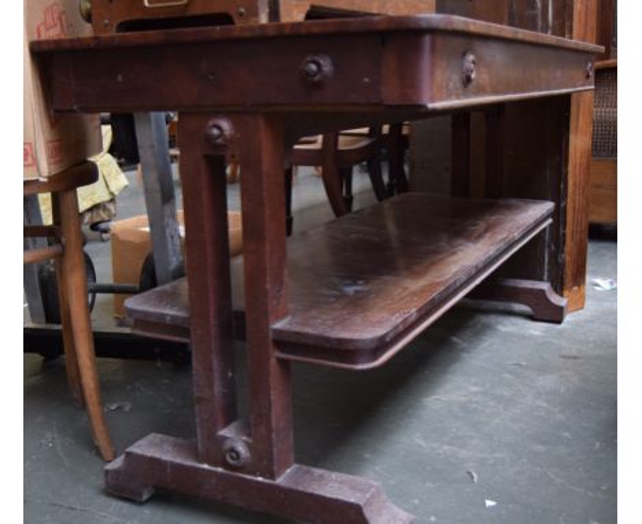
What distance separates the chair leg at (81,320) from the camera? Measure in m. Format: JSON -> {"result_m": 2.073}
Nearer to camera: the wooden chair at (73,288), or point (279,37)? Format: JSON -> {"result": "point (279,37)"}
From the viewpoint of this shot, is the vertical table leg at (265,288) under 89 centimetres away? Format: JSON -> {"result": false}
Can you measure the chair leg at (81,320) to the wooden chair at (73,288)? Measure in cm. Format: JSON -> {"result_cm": 5.9}
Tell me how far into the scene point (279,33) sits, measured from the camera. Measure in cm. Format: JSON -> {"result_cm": 162.5}
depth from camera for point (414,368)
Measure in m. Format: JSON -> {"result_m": 2.495}
